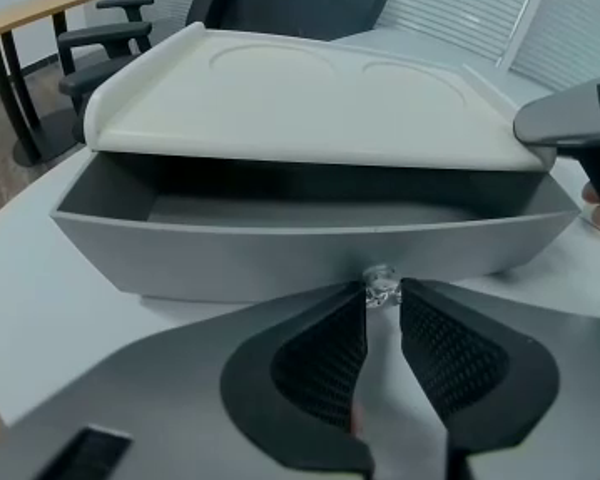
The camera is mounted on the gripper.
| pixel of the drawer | (316,238) |
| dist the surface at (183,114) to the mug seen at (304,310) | mug not found |
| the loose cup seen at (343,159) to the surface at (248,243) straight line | loose cup not found |
